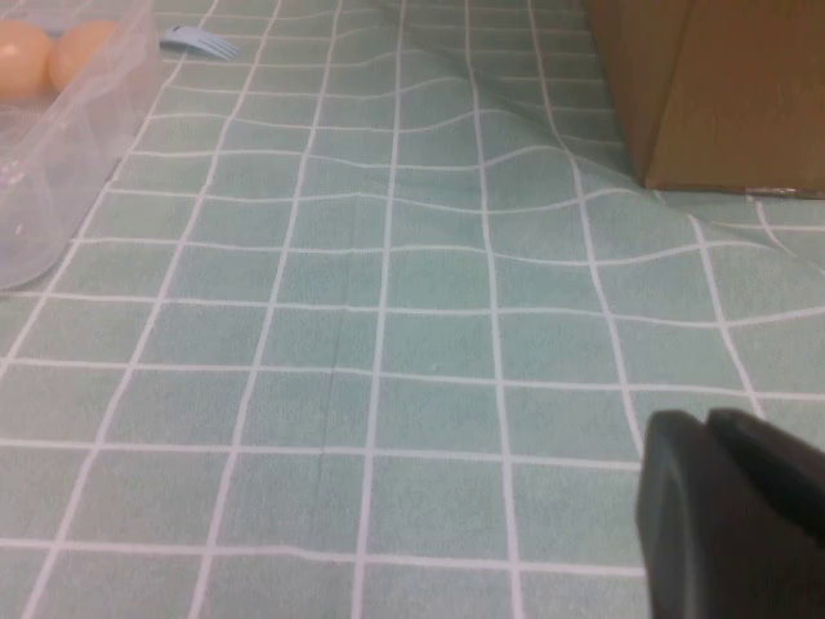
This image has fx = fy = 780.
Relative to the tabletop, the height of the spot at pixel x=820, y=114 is 4.6 centimetres.
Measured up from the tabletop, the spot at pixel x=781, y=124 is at 3.9 centimetres.
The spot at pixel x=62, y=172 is 3.7 centimetres above the tabletop.
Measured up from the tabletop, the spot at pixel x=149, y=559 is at 0.0 centimetres.
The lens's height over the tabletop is 22.0 centimetres.
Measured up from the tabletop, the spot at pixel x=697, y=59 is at 6.9 centimetres.
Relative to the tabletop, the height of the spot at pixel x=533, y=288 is 0.0 centimetres.
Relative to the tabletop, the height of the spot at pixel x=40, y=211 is 3.2 centimetres.
